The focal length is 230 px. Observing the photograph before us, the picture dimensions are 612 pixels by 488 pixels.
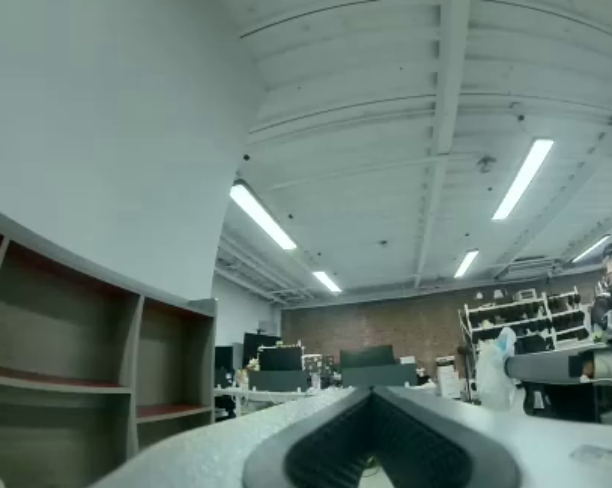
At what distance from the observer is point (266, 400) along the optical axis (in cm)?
230.0

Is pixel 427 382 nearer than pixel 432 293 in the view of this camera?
Yes

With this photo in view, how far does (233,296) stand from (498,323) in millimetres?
5491

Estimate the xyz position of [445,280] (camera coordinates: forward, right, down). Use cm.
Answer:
(438.6, 310.0, 75.1)

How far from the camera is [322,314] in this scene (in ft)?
16.585

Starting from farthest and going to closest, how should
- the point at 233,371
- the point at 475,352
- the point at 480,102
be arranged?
1. the point at 475,352
2. the point at 233,371
3. the point at 480,102

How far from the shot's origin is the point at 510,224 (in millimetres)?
2663

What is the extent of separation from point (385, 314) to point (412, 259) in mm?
1471

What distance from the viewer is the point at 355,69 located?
140.1 centimetres

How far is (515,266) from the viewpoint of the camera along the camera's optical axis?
3493mm

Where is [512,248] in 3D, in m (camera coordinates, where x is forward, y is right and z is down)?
(3.228, 3.868, -0.053)

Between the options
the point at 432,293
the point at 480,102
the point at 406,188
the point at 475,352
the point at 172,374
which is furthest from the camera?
the point at 432,293

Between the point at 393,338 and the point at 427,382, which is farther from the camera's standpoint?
the point at 393,338

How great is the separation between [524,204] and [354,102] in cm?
269.1

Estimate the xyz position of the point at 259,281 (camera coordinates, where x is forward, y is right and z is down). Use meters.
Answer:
(4.721, -0.974, 0.757)

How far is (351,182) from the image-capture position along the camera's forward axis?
2388 millimetres

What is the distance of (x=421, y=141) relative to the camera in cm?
183.4

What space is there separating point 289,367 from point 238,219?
1.946m

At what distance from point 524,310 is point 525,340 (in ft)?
11.641

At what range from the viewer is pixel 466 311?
3.682m

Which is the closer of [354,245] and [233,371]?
[233,371]

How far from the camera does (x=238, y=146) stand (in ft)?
3.970

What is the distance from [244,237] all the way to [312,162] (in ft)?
5.518
